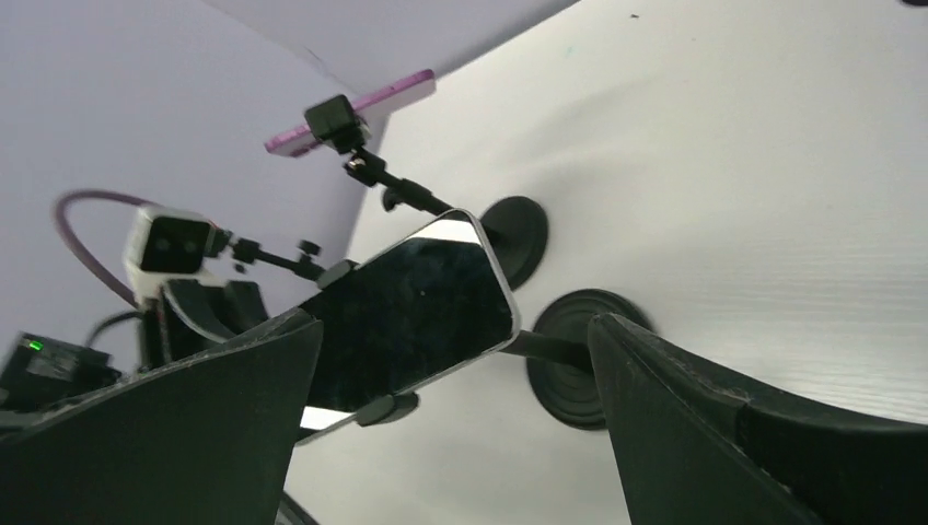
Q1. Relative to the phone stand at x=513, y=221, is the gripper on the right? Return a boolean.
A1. false

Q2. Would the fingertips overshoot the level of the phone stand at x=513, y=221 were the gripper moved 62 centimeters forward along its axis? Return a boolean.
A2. true

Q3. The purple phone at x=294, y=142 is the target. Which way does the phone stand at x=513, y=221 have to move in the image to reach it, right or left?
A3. left

